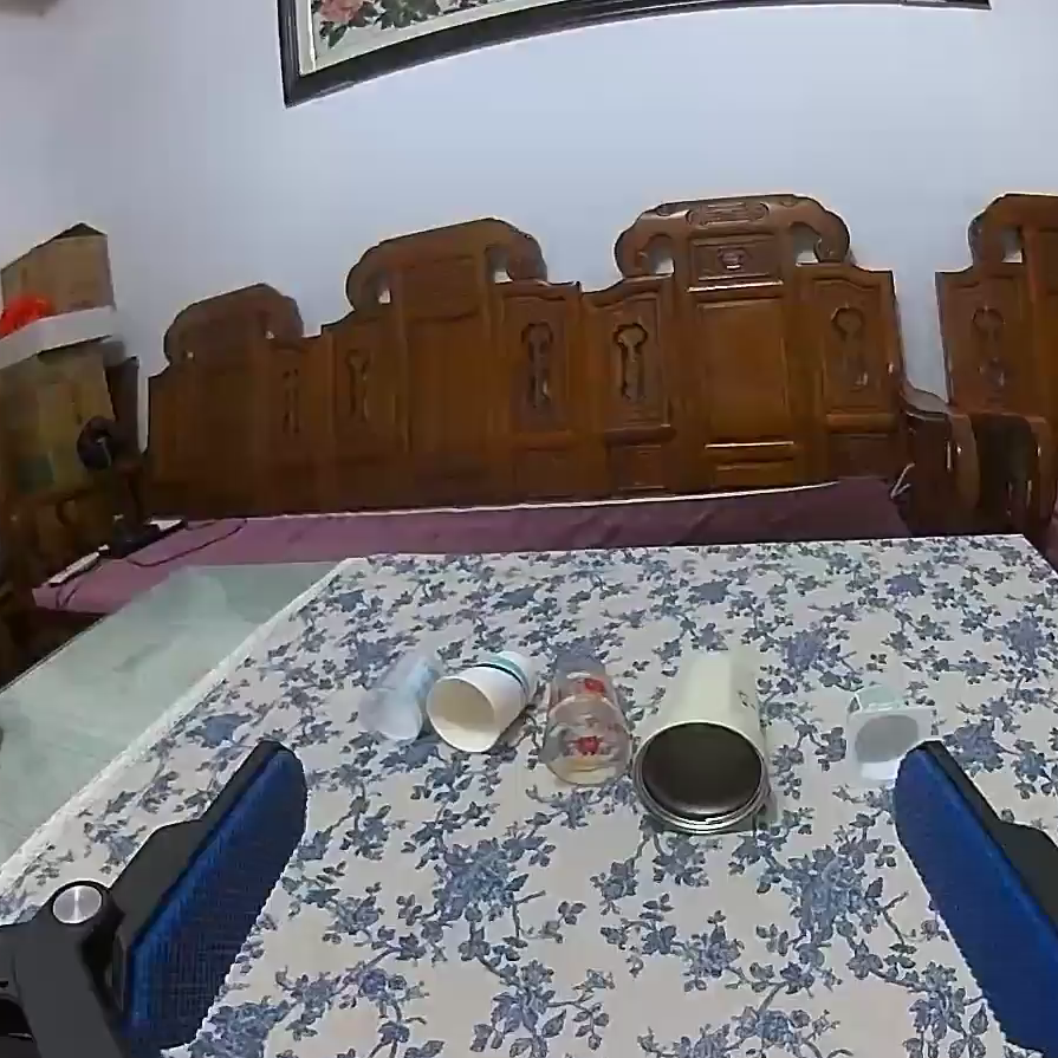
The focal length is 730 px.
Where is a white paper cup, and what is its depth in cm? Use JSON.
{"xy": [475, 703], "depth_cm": 58.7}
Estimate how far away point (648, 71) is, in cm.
143.3
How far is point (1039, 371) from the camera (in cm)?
137.9
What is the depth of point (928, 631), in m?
0.689
